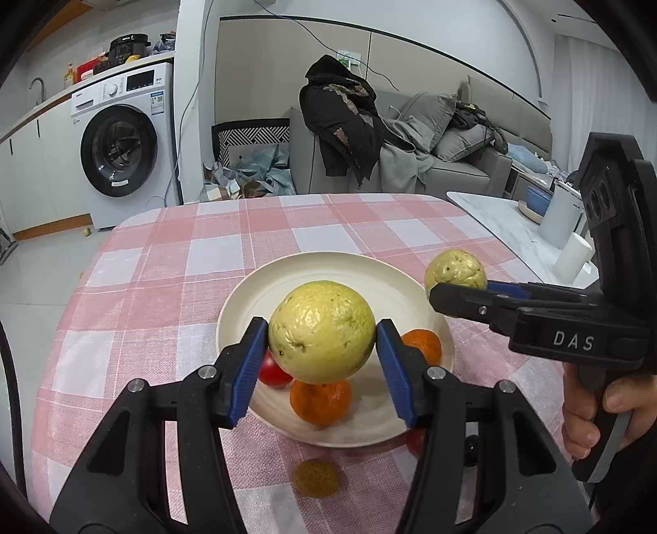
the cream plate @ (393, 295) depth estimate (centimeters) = 25.2
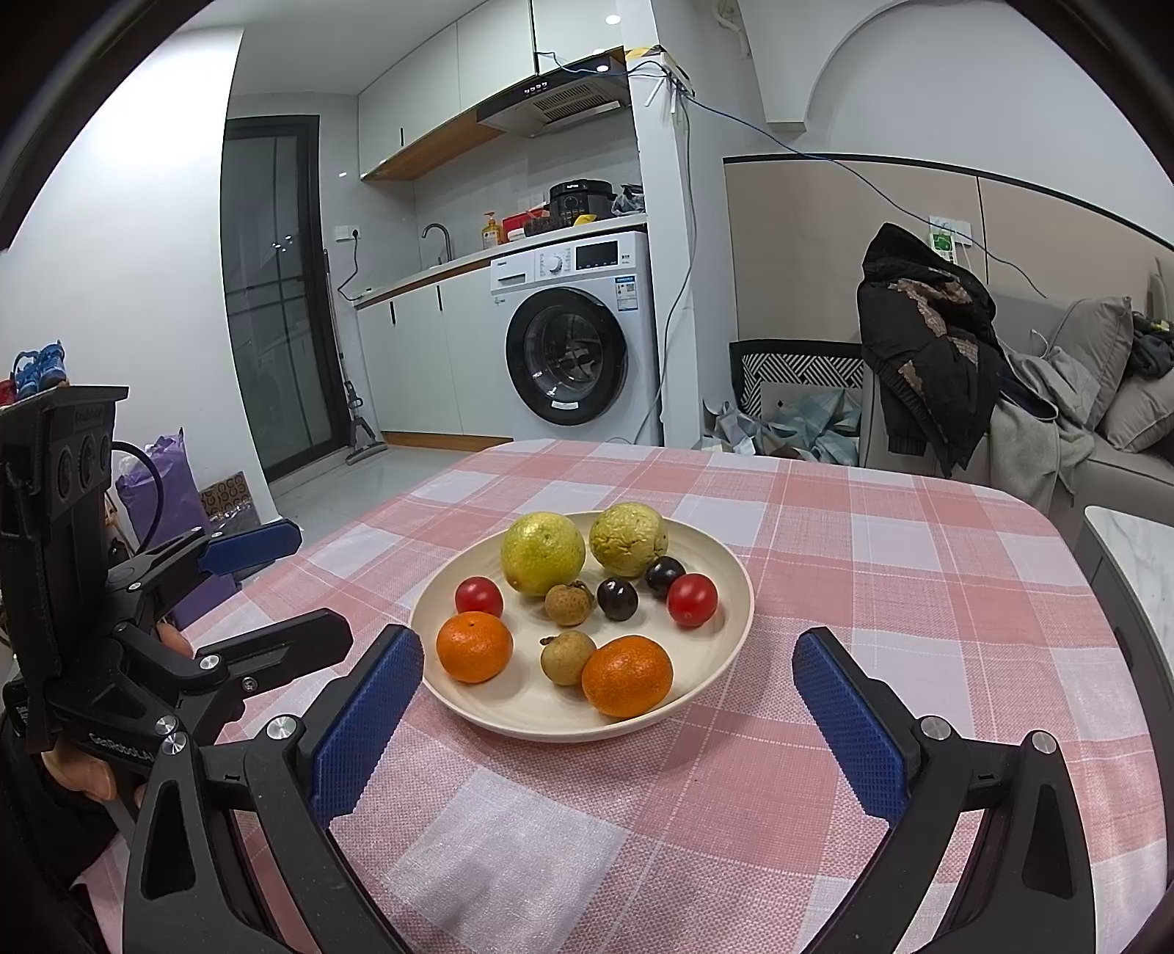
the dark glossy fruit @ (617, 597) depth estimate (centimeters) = 25.2
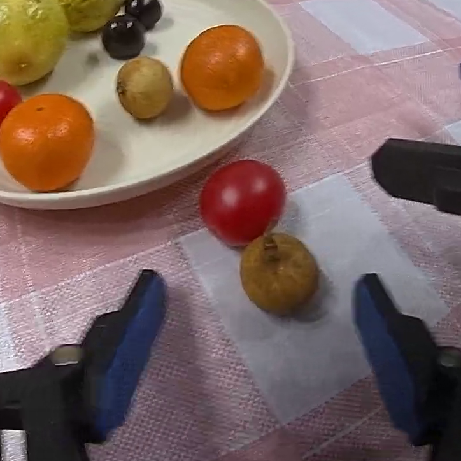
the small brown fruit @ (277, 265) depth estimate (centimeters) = 11.4
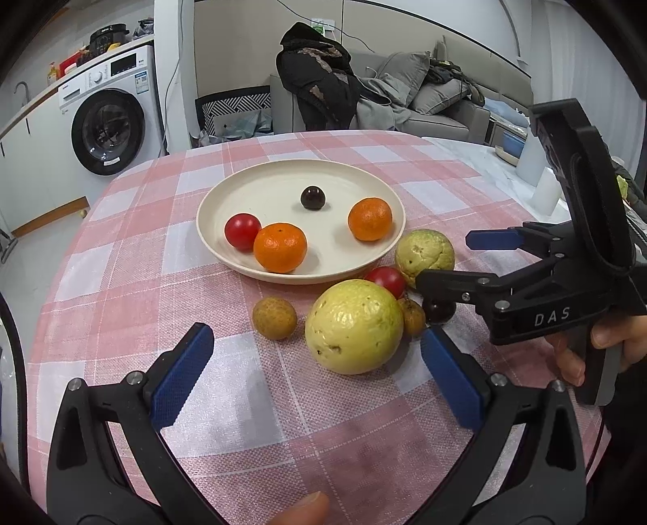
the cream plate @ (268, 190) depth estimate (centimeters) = 27.8
